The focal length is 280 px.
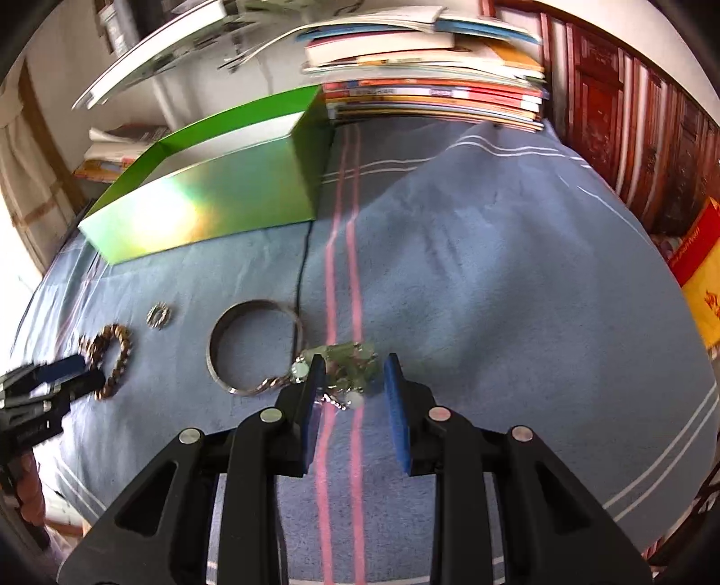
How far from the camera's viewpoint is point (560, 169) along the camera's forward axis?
0.707ft

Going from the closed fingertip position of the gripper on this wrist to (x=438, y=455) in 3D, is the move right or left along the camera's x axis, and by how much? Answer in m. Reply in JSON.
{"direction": "right", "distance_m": 0.021}

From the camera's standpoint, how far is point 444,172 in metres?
0.207

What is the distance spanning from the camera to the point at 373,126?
0.301 metres

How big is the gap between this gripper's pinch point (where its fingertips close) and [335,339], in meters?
0.023

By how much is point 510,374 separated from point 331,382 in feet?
0.286

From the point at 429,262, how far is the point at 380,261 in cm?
3.1

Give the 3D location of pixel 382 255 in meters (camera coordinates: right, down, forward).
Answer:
(0.017, -0.023, 0.173)

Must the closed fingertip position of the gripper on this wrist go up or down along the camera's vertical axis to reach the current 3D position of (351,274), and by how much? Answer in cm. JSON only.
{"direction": "up", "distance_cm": 4.8}

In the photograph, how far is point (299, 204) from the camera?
0.195 metres

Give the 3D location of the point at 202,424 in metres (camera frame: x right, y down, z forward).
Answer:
(-0.085, 0.072, 0.123)

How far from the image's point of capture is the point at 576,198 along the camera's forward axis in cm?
18.7

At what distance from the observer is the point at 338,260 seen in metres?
0.174

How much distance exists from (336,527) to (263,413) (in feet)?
0.223

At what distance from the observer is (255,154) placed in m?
0.158

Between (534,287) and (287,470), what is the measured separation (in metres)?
0.159

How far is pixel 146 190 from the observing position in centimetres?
16.7

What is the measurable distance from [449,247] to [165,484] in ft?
0.607

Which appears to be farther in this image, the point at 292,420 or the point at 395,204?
the point at 395,204

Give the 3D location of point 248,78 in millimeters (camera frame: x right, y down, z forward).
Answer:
(-229, -456, 426)

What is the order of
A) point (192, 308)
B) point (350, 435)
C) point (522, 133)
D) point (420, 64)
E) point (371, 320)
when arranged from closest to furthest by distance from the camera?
point (350, 435) < point (371, 320) < point (192, 308) < point (420, 64) < point (522, 133)

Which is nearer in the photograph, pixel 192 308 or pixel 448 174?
pixel 192 308

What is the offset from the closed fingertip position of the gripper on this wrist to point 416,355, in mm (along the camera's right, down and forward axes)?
(29, -5, 3)

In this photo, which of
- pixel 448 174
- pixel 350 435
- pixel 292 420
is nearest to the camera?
pixel 292 420

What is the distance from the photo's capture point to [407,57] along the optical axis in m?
0.226

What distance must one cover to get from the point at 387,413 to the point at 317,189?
0.588ft

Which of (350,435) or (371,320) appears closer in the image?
(350,435)
